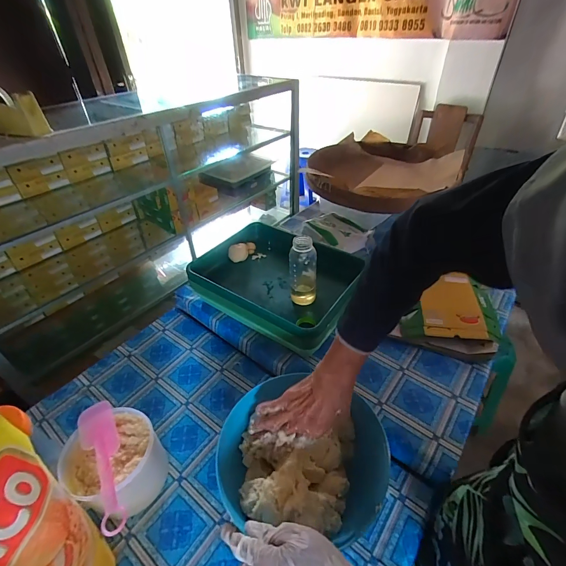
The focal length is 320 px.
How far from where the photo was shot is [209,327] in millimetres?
772

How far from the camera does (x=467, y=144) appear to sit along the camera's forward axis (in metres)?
1.810

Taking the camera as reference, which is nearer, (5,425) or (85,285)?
(5,425)

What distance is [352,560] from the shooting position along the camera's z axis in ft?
1.447

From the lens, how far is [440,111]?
5.716ft

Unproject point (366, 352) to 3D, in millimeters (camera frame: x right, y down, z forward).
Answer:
(113, 94, 431)

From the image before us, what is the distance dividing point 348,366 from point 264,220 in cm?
148.6

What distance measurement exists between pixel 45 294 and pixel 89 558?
1.106 metres

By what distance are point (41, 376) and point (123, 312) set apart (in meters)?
0.373

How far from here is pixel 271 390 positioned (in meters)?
0.546

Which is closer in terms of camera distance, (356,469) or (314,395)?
(314,395)

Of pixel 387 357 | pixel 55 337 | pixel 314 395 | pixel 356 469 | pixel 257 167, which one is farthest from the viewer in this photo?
pixel 257 167

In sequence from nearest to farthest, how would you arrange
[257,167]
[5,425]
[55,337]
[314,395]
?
[5,425] < [314,395] < [55,337] < [257,167]

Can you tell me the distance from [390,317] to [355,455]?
0.807ft

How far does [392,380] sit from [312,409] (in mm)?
228

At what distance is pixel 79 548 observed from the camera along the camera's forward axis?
1.212 feet

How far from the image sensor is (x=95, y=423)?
19.29 inches

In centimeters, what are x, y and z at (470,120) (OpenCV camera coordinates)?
(101.7, -88.5, 172.7)

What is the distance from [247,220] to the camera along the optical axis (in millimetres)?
2038

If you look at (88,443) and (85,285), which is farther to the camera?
(85,285)

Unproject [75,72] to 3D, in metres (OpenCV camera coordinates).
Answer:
(-1.177, -1.193, 1.804)

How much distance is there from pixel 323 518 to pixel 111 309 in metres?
1.276

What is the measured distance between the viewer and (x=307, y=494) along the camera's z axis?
444 mm
